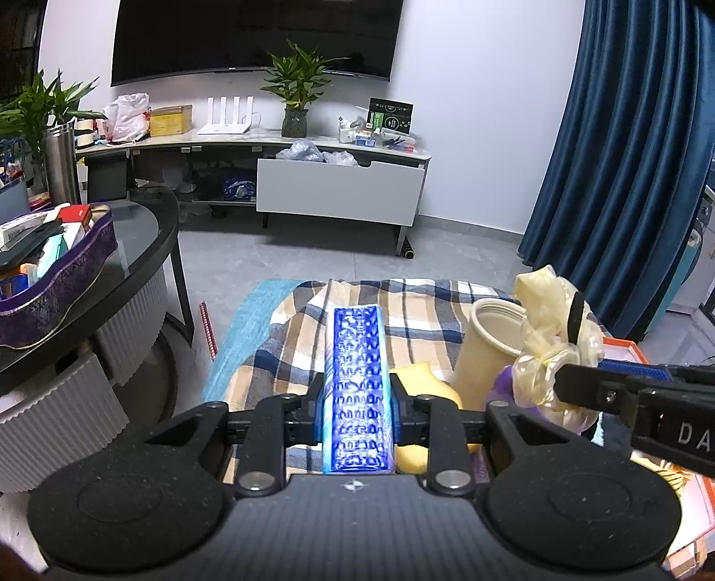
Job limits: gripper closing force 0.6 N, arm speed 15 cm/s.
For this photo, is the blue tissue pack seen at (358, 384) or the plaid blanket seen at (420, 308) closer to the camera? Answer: The blue tissue pack
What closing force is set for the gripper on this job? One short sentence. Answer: The gripper closing force is set to 0.6 N.
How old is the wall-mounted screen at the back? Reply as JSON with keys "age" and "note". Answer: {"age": null, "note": "can't tell from a photo"}
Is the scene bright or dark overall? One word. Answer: Bright
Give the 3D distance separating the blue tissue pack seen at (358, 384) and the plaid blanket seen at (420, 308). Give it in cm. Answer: Approx. 38.0 cm
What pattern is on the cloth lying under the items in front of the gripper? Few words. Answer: Plaid checks
